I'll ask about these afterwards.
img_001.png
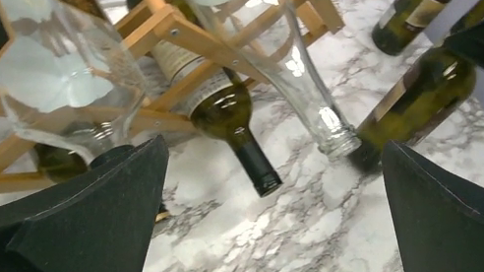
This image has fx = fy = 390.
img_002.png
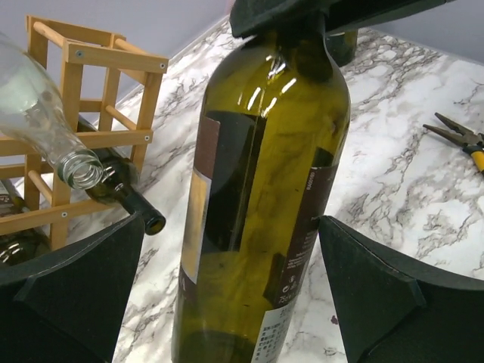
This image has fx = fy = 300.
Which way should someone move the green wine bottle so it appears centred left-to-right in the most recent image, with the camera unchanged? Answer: Right
